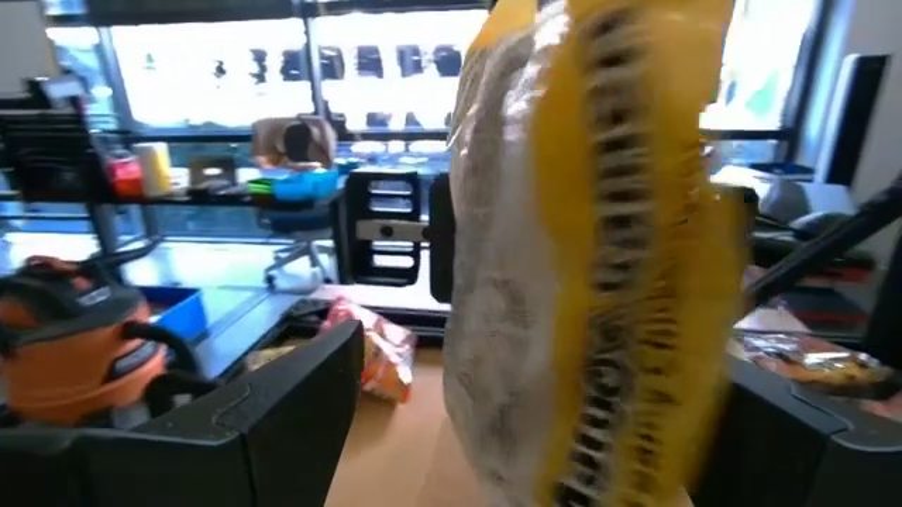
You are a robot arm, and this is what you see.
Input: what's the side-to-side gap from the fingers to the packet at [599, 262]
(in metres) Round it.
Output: I'd say 0.01 m to the right.
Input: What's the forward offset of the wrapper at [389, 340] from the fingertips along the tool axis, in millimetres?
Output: Roughly 369 mm.
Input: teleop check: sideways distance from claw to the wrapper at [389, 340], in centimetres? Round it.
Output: Maybe 9 cm to the left.
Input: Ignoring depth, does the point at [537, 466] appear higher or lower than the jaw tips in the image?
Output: In the image, the point at [537, 466] appears lower than the jaw tips.
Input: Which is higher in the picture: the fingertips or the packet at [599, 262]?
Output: The packet at [599, 262] is higher in the picture.
